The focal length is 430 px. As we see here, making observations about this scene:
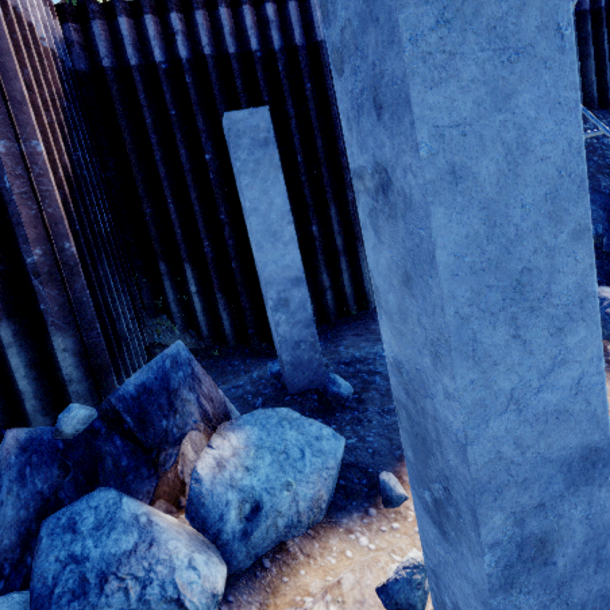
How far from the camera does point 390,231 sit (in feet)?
5.20

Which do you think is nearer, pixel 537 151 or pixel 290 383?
pixel 537 151

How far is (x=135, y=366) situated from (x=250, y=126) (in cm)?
445

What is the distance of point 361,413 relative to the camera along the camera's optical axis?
20.4ft

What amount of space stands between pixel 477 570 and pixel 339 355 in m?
6.83

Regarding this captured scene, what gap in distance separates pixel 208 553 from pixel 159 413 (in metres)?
1.45

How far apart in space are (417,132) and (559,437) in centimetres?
120

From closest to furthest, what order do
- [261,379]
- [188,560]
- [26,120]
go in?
[188,560], [26,120], [261,379]

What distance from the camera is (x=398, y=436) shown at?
5477mm

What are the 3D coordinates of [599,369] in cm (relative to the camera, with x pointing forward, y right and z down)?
(156, 108, 23)

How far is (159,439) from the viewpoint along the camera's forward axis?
428cm

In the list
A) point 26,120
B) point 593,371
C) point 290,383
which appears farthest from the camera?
point 290,383

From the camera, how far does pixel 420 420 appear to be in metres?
1.82

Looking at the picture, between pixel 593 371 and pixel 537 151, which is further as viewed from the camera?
pixel 593 371

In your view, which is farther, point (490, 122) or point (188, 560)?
point (188, 560)

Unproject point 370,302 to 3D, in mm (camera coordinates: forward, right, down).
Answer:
(10709, 1648, -81)

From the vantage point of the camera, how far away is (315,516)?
4.13 meters

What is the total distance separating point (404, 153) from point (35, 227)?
17.4ft

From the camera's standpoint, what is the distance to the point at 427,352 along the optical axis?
5.15 ft

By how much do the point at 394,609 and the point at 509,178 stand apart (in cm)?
288

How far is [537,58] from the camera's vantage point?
4.17 ft

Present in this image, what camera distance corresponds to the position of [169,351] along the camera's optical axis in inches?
181

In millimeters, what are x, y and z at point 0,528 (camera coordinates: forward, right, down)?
(3606, -2364, 1725)
